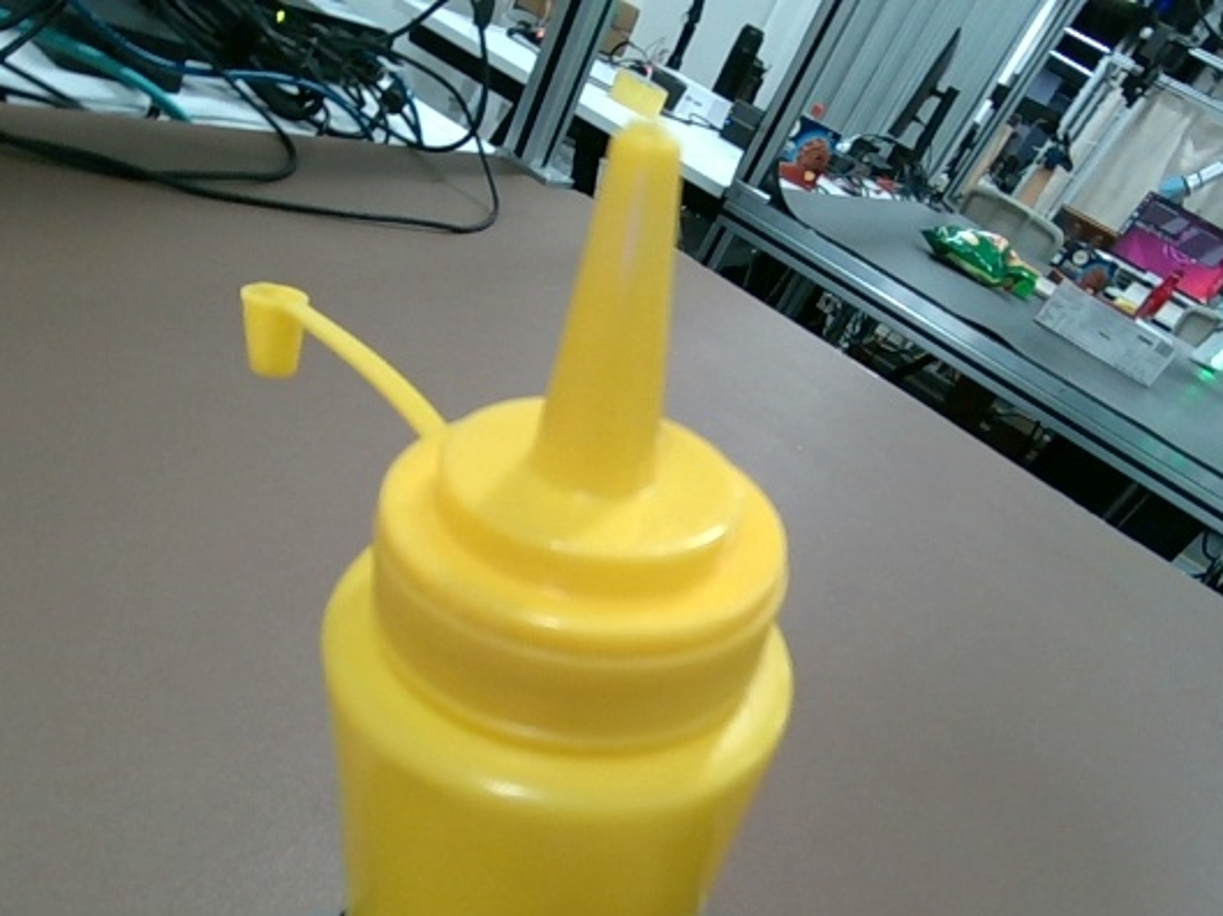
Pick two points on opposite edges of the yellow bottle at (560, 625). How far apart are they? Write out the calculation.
Physical size ≈ 4.0 cm
Endpoints: (324, 659), (779, 594)
Apparent size = √((779 - 324)² + (659 - 594)²) = 460 px
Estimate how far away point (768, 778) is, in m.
0.297
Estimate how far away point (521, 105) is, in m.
0.823
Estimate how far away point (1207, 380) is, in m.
2.144
